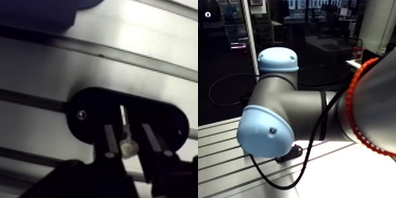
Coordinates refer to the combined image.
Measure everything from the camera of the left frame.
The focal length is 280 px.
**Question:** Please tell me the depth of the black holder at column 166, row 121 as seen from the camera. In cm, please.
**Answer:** Approx. 22.3 centimeters.

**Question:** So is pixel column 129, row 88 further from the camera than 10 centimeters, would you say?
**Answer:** Yes.

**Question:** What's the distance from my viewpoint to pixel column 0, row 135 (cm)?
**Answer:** Approx. 22.0 centimeters.

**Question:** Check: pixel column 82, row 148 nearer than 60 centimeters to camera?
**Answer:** Yes.

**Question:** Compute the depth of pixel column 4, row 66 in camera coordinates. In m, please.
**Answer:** Approx. 0.207 meters.

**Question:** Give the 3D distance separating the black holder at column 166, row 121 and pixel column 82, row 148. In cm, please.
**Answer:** Approx. 7.3 centimeters.

